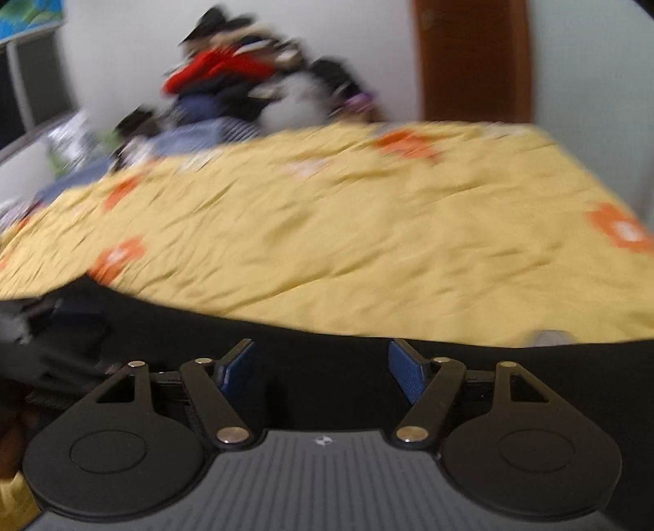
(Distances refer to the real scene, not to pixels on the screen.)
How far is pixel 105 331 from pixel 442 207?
319mm

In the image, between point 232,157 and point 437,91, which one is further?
point 437,91

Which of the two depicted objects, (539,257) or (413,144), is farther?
(413,144)

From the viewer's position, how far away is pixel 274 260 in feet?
0.83

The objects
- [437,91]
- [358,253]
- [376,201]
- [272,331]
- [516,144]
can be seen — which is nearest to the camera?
[272,331]

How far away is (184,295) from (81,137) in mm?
2340

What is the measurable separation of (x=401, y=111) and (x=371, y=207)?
82.65 inches

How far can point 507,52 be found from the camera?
1437 millimetres

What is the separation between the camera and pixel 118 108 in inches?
80.98

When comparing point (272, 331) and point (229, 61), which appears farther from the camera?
point (229, 61)

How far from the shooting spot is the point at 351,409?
13.0 centimetres

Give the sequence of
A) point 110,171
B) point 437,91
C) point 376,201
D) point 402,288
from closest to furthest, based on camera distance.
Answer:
point 402,288 → point 376,201 → point 110,171 → point 437,91

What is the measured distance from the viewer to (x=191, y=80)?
4.535ft

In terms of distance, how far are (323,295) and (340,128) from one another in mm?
408

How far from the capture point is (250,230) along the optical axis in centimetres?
29.7

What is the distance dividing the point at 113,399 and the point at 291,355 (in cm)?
9.8

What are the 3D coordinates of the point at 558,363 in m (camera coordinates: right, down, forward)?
(0.116, 0.044, 0.114)

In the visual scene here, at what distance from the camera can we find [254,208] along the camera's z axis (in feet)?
1.09

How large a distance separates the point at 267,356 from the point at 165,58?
281.0 cm

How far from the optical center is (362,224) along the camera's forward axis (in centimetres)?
26.9

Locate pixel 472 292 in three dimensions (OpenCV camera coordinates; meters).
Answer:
(0.099, 0.012, 0.186)

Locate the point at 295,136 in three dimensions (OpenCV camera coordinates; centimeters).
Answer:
(-5.3, -25.7, 52.3)

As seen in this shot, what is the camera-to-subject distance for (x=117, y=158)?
762 millimetres
